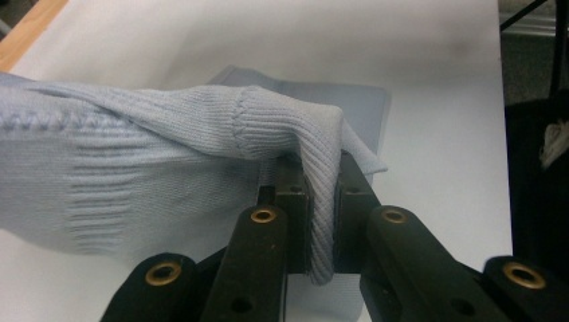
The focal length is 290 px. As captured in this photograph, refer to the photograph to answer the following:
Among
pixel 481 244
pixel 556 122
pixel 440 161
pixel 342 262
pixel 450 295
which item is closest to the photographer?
pixel 450 295

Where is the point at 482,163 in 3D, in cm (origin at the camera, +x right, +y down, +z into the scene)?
(13.6, 0.2, 19.6)

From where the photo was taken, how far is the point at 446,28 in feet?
0.842

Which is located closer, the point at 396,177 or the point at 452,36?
the point at 396,177

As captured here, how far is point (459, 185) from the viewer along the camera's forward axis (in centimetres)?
19.2

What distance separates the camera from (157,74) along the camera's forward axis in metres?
0.294

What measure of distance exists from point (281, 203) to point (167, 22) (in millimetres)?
335

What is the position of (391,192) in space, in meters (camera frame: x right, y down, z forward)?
(0.074, 0.022, 0.198)

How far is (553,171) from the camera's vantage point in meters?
0.234

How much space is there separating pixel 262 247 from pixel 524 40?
1.423 m

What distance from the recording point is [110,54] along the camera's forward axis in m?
0.325

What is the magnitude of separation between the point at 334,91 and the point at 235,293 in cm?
21.4

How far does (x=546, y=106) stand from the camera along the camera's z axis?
275mm

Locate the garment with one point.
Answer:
[168,146]

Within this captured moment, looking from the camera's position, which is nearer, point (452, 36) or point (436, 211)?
point (436, 211)

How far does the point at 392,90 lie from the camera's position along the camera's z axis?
236 millimetres

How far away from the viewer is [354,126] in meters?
0.224

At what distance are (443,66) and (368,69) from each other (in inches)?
2.37
